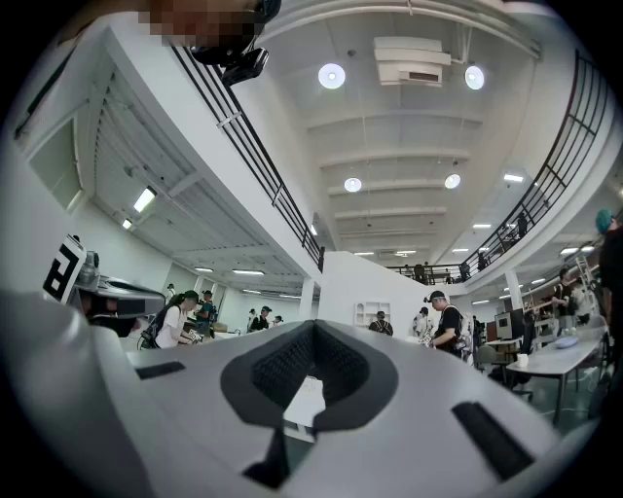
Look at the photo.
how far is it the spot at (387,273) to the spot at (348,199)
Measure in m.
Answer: 3.899
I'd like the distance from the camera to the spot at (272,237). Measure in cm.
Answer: 241.9
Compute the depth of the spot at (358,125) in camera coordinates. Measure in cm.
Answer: 373.1
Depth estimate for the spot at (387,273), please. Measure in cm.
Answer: 438.9
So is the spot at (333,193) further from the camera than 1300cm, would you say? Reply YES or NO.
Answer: NO
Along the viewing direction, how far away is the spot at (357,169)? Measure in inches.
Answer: 206.5
